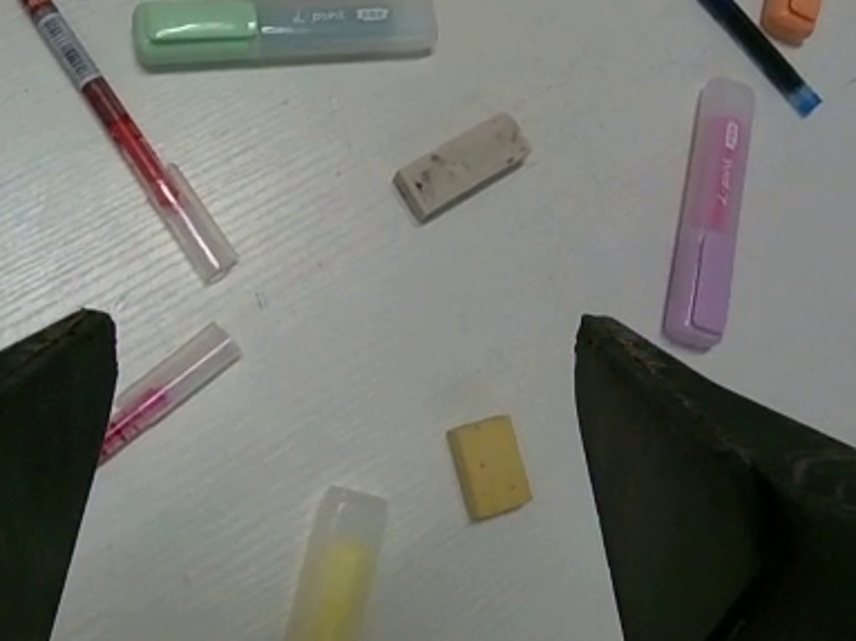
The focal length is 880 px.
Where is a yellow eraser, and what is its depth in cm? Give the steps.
Pixel: (488, 467)
Edge pixels: (477, 420), (503, 515)
Span in pixels = sqrt((503 - 477)^2 + (515 - 420)^2) = 98 px
Actual span: about 3.5 cm
Distance = focal length * actual span / span in pixels = 880 * 3.5 / 98 = 31.4 cm
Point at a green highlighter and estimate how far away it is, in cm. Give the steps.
Pixel: (284, 30)
Edge pixels: (133, 38), (436, 25)
Span in pixels = sqrt((436 - 133)^2 + (38 - 25)^2) = 303 px
Actual span: about 12.0 cm
Distance = focal length * actual span / span in pixels = 880 * 12.0 / 303 = 34.9 cm
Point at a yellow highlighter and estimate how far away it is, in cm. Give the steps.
Pixel: (322, 630)
Edge pixels: (289, 622), (357, 639)
Span in pixels = sqrt((357 - 289)^2 + (639 - 622)^2) = 70 px
Actual span: about 2.4 cm
Distance = focal length * actual span / span in pixels = 880 * 2.4 / 70 = 30.2 cm
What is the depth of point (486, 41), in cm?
37.0
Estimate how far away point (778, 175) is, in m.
0.390
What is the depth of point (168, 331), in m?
0.311
